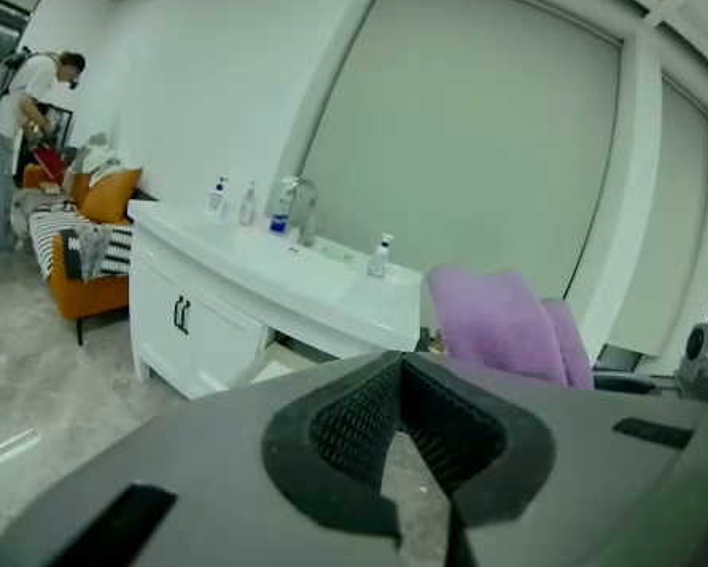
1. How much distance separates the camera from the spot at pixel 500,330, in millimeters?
around 121 mm
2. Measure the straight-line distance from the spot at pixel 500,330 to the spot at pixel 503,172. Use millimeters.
around 1148 mm
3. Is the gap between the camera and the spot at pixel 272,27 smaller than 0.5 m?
no
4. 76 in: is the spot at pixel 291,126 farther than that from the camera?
no
